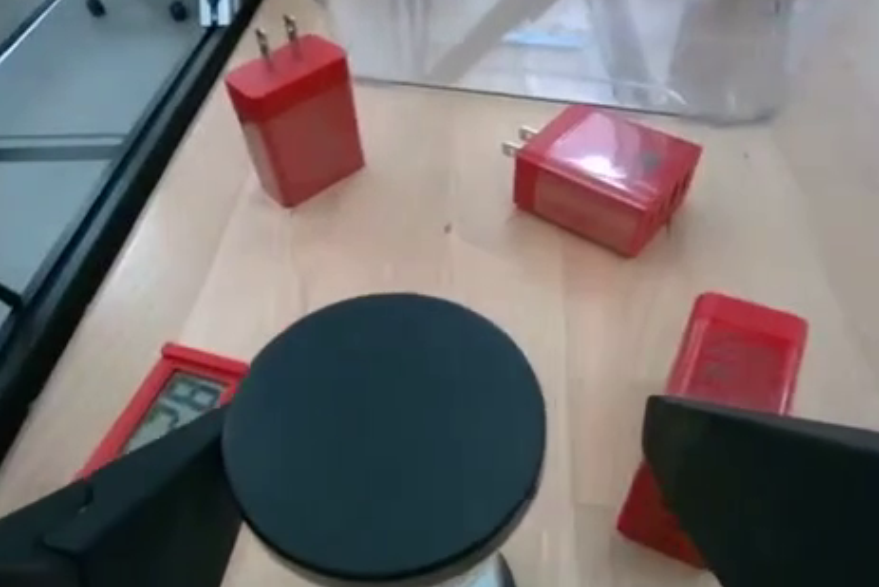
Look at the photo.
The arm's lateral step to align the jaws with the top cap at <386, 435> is 0.5 inches left.
